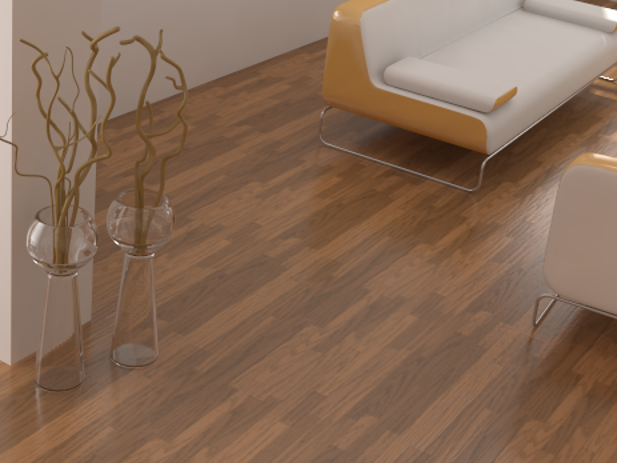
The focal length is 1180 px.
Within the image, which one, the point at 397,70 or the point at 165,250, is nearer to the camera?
the point at 165,250

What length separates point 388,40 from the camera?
5.26 metres

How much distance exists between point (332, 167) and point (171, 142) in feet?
2.40

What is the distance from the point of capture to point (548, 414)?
3.66 meters

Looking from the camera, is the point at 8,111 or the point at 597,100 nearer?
the point at 8,111

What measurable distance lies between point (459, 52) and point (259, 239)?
5.60 feet

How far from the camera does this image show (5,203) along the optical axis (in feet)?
11.1

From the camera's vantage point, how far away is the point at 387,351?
389 centimetres

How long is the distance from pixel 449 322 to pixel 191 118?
1961mm

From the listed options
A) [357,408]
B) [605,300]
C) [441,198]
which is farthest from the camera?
[441,198]

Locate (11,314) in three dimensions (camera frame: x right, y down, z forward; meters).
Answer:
(-0.88, 0.24, 3.54)

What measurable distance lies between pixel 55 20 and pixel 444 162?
2484 mm

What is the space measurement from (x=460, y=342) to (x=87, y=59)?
1.55m

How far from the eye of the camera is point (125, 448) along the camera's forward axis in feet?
10.9

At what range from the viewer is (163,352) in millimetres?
3759

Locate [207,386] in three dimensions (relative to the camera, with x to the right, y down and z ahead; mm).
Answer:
(-305, 463, 3622)

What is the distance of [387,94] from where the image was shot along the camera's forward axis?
5.12m

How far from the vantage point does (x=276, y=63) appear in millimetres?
6359

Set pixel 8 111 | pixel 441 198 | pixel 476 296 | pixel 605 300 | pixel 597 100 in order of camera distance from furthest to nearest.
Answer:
pixel 597 100 > pixel 441 198 > pixel 476 296 > pixel 605 300 > pixel 8 111

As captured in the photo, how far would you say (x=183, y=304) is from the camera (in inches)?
159

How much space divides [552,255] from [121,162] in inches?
77.5

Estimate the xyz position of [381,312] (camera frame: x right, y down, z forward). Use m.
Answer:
(0.25, 0.28, 4.11)

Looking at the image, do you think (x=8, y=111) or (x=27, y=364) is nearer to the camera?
(x=8, y=111)
